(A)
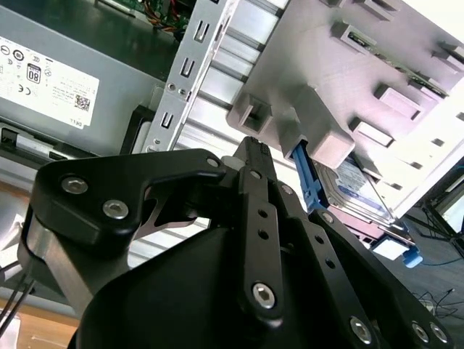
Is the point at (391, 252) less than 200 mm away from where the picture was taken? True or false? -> False.
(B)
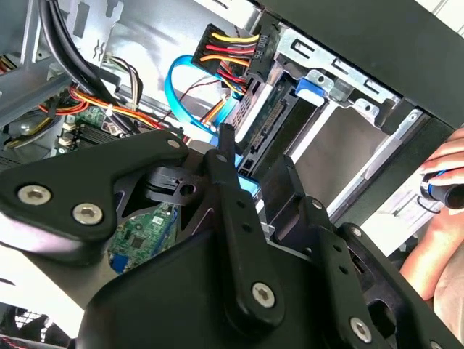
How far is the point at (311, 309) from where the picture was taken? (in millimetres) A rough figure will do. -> 76
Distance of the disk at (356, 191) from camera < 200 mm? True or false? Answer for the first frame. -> False.
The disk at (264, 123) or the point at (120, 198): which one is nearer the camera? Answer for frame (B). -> point at (120, 198)
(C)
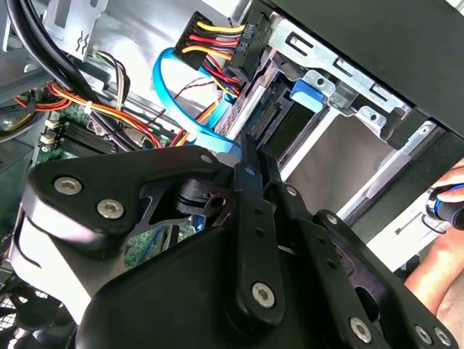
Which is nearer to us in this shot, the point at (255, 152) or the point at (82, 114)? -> point at (255, 152)
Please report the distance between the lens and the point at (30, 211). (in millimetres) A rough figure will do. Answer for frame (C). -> 69
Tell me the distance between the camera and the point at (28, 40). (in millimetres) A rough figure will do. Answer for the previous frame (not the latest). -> 186
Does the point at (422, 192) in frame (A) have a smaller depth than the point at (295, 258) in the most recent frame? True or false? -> False.
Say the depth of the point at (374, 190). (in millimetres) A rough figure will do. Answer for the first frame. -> 321
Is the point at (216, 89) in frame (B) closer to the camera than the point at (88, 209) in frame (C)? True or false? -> False.
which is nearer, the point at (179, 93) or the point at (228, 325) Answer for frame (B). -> point at (228, 325)
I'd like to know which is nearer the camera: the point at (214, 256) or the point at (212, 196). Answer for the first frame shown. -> point at (214, 256)
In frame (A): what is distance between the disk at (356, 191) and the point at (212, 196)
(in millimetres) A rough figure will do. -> 225
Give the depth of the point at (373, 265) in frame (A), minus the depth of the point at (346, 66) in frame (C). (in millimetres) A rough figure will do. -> -28
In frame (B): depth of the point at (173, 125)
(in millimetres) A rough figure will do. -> 338
